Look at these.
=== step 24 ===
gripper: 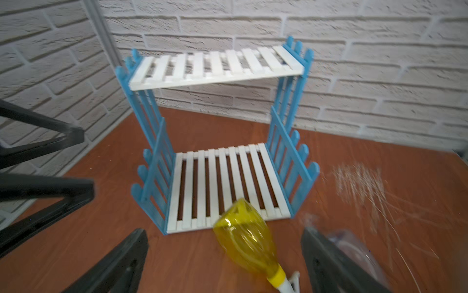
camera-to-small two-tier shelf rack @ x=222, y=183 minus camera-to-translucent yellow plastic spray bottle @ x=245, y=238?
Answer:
16 centimetres
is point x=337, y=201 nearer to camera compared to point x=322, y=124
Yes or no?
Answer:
yes
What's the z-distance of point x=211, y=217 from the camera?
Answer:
38 centimetres
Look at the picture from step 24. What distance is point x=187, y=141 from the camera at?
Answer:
58 centimetres
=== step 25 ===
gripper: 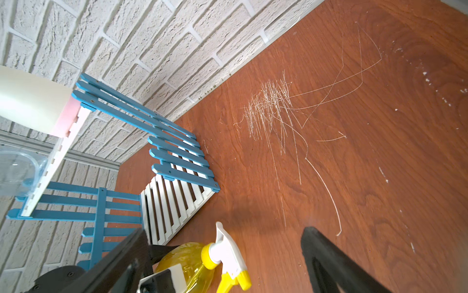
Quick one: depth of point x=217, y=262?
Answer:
24 centimetres
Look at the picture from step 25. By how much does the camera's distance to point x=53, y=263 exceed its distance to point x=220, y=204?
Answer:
22 centimetres
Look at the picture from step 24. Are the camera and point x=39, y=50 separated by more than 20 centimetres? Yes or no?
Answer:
yes
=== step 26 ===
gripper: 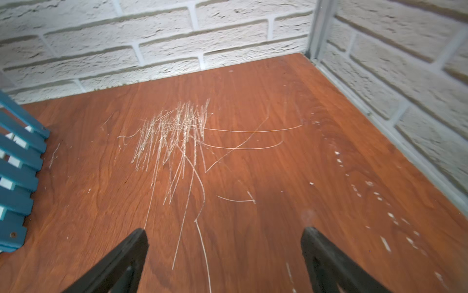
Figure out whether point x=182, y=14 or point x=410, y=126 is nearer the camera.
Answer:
point x=410, y=126
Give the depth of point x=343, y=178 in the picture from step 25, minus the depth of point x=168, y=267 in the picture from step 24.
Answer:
-8 centimetres
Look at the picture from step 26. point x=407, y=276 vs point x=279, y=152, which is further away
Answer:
point x=279, y=152
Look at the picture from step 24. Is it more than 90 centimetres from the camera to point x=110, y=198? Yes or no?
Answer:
no
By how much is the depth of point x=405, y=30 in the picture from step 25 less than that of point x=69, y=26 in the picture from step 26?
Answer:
7 centimetres
